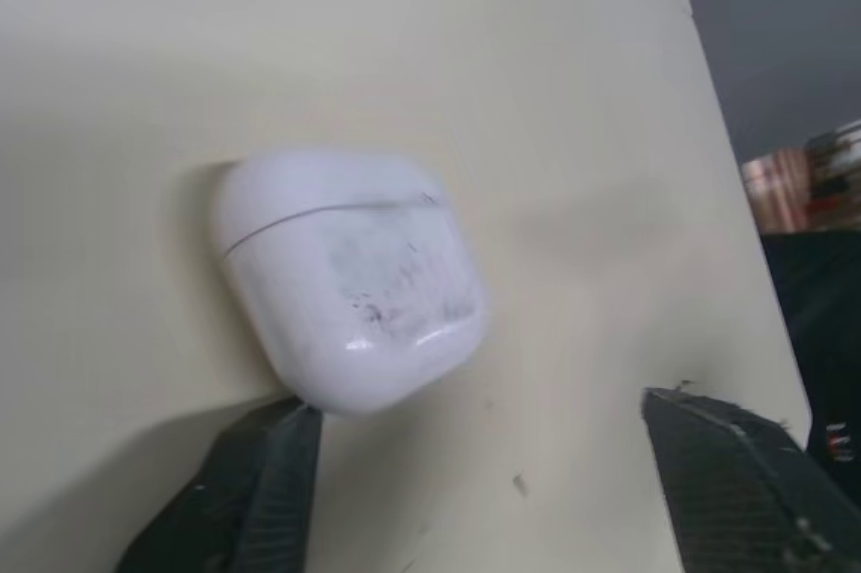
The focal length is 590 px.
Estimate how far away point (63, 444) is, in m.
0.071
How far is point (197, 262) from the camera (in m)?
0.088
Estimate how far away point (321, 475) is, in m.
0.097
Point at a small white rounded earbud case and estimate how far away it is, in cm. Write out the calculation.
Position in the image: (355, 278)
Edge pixels: (300, 151), (406, 395)
Size in the image = √((406 - 300)² + (395 - 151)²) = 266 px
Real size ≈ 3.9 cm
Distance = focal length · real size / size in the image = 590 · 3.9 / 266 = 8.7 cm
